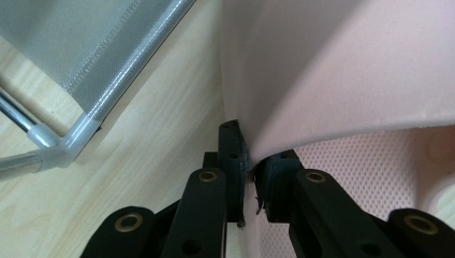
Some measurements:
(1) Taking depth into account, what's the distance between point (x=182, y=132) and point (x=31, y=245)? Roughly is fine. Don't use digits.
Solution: Thirteen centimetres
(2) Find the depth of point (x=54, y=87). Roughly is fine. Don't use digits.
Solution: Fourteen centimetres
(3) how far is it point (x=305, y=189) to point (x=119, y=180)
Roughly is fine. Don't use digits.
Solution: Twelve centimetres
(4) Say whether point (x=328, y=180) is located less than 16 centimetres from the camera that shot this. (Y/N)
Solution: Y
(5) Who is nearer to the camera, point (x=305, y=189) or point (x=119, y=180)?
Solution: Point (x=305, y=189)
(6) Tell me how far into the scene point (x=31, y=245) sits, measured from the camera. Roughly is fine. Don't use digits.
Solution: Fifteen centimetres
